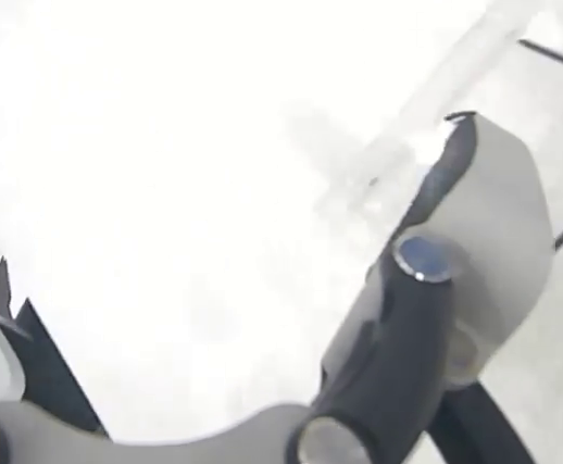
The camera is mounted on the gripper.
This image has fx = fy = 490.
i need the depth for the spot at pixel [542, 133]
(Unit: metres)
0.184
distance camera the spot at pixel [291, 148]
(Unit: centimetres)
23.2
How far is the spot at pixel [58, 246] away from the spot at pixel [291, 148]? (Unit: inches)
8.1
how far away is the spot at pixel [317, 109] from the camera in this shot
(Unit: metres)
0.220
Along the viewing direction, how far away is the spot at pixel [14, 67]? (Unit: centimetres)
32.5
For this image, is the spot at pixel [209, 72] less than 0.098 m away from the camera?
No
